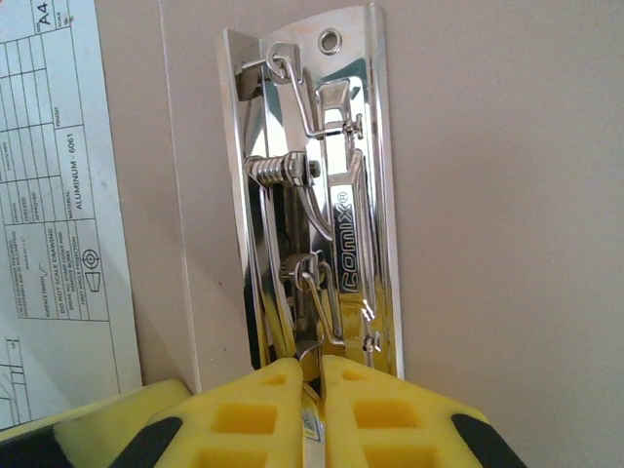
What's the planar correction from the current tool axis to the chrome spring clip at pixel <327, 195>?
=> It's 0.2 centimeters right and 4.3 centimeters up in the gripper's frame.
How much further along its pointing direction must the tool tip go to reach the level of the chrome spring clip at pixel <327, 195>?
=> Roughly 0.9 centimeters ahead of the tips.
